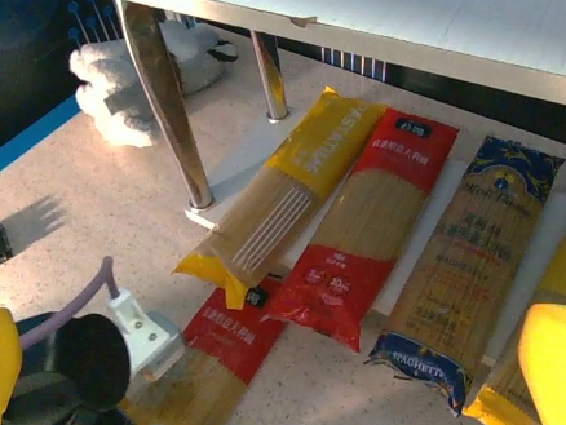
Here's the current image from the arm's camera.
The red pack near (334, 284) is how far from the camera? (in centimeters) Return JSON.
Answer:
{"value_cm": 43.7}
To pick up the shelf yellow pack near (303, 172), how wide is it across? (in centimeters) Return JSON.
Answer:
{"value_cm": 7.4}
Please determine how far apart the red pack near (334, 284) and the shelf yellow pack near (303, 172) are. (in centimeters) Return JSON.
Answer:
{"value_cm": 14.0}
